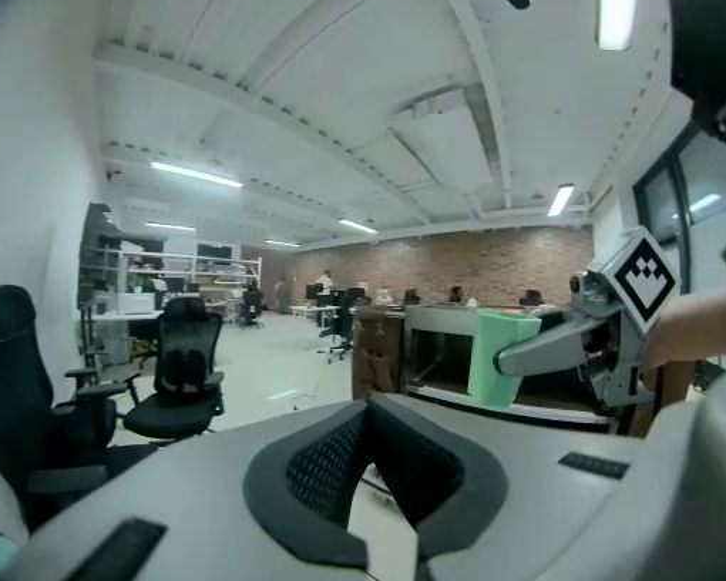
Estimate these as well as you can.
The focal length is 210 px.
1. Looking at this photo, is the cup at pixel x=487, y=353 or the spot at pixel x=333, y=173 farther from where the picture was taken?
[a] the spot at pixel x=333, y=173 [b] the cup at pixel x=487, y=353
[a] the spot at pixel x=333, y=173
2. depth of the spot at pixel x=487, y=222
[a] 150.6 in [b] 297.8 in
[a] 150.6 in
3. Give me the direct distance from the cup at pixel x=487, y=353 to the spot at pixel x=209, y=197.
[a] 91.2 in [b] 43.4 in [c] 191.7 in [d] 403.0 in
[c] 191.7 in
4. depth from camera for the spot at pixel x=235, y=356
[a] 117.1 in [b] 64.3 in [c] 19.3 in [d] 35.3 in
[a] 117.1 in
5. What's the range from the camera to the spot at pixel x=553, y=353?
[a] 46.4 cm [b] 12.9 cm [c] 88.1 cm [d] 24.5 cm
[b] 12.9 cm
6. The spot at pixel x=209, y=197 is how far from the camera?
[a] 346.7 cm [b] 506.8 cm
[a] 346.7 cm
